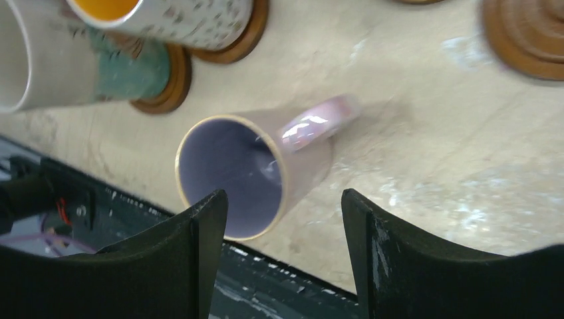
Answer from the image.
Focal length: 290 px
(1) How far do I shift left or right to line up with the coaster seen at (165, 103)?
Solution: Close to 137 millimetres to the left.
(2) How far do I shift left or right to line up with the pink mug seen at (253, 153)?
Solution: Close to 32 millimetres to the left.
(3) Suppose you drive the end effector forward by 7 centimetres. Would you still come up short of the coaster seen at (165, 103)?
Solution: Yes
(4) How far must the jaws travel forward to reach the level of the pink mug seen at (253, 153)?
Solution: Around 106 millimetres forward.
